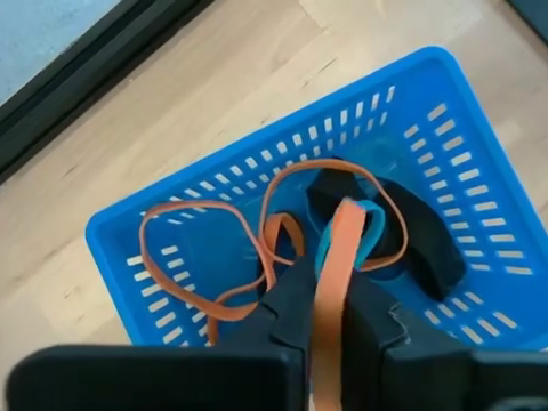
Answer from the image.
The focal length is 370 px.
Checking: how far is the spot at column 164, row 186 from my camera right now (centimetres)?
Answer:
14.2 centimeters
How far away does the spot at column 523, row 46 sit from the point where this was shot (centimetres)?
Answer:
18.3 centimeters
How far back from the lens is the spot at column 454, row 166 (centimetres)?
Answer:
15.1 centimeters
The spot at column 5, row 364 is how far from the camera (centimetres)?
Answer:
20.7 centimeters
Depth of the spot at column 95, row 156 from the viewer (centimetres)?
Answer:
20.5 centimeters
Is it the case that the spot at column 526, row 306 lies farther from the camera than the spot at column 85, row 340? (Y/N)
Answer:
N
